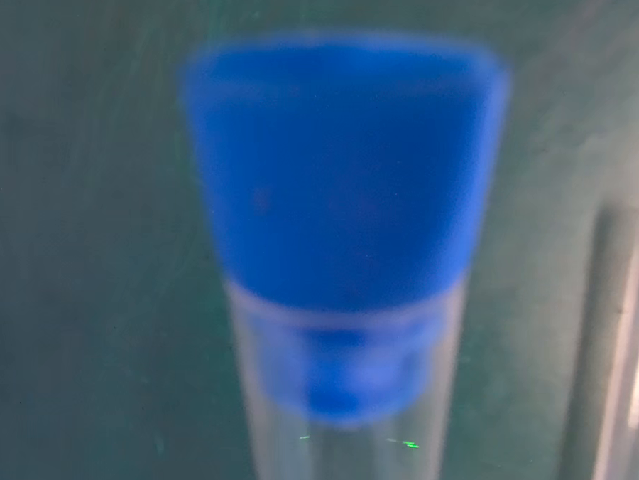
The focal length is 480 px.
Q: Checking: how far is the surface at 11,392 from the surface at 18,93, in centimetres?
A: approx. 6.8 cm
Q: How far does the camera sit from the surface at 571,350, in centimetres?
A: approx. 9.8 cm
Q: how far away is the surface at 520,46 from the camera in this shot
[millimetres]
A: approx. 93 mm
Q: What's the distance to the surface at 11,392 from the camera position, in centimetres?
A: approx. 12.5 cm
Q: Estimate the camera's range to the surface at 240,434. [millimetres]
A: approx. 115 mm
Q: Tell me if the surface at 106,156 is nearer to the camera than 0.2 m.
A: yes
